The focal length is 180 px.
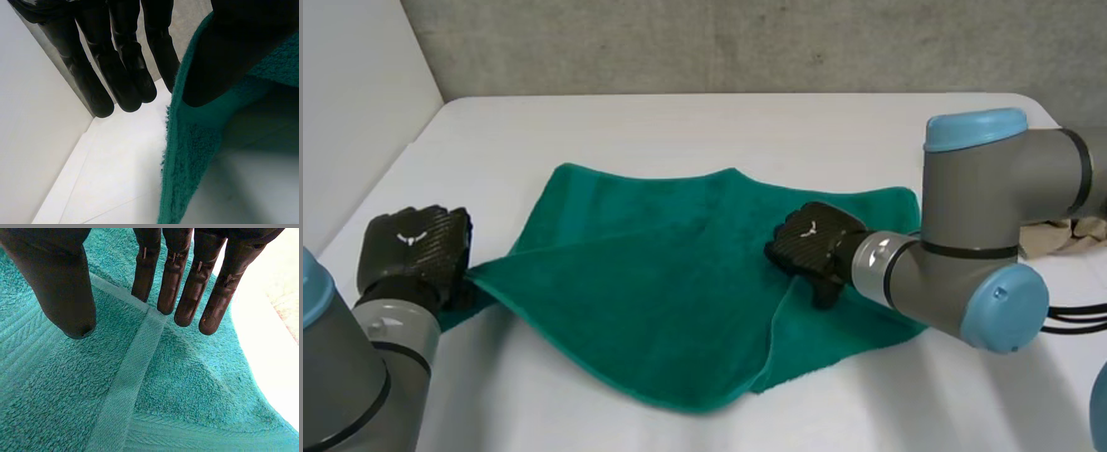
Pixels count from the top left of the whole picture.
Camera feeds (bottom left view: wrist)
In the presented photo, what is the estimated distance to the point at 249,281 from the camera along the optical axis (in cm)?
52.2

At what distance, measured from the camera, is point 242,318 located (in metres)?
0.354

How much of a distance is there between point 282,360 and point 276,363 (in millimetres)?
37

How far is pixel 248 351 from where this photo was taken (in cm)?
29.9

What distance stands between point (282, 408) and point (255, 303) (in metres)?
0.272

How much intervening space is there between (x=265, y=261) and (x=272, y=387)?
1.444 ft

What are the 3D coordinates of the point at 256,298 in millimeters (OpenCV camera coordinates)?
(283, -105, 477)

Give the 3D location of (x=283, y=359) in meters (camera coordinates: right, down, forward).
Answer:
(0.279, 0.042, 0.374)

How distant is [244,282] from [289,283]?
13.1 centimetres

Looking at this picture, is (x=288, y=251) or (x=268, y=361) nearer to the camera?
(x=268, y=361)

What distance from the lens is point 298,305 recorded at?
0.485 m

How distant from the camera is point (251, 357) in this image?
291mm

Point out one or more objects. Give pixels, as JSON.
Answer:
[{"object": "flat hem", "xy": [126, 391]}]

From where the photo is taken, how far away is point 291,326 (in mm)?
495

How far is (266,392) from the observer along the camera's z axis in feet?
0.870

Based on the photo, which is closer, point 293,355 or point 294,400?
point 294,400

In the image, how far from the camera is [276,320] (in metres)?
0.484

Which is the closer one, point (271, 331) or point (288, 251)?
point (271, 331)
